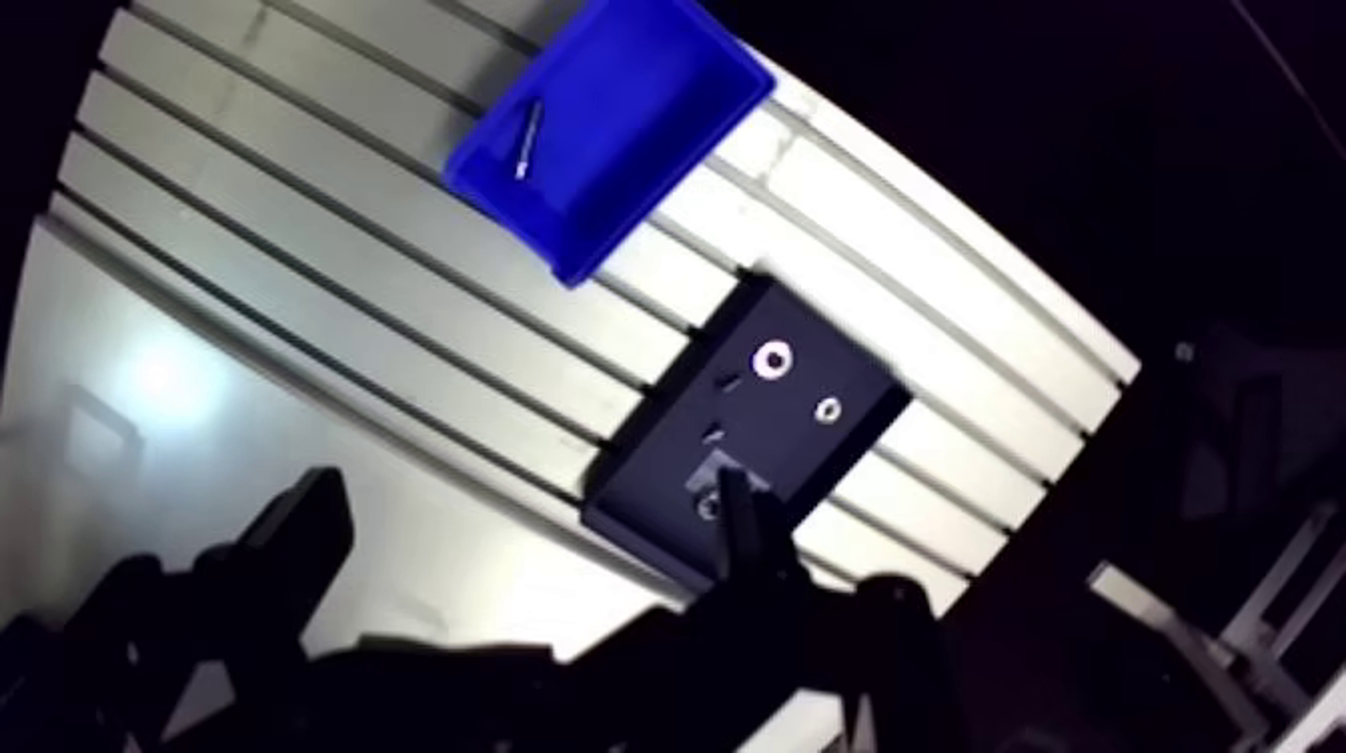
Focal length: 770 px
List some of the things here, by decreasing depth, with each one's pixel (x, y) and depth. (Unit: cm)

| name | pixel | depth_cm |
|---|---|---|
| black tray | [770, 389] | 51.0 |
| metal ring | [774, 359] | 50.2 |
| blue plastic bin | [629, 97] | 44.3 |

